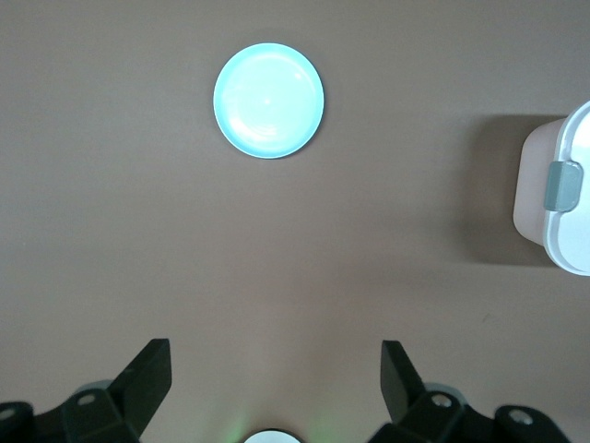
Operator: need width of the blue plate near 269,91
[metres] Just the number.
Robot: 0.187
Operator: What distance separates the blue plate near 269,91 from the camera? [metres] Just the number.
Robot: 0.606
